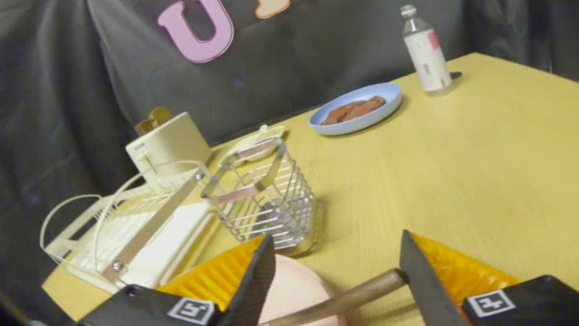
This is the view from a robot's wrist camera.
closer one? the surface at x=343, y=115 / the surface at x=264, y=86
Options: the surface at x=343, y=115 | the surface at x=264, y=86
the surface at x=343, y=115
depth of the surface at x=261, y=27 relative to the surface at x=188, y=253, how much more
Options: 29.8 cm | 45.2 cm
45.2 cm
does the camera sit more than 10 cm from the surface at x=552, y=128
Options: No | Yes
Yes
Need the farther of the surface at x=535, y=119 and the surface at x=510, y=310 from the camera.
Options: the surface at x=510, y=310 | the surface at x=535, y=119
the surface at x=535, y=119
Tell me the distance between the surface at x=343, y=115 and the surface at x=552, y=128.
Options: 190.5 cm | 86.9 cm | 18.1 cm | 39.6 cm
39.6 cm
